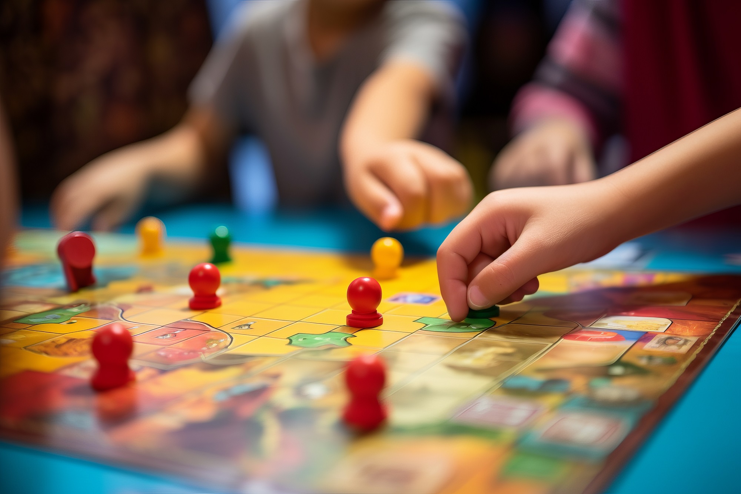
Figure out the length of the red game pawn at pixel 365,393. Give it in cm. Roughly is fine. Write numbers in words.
three centimetres
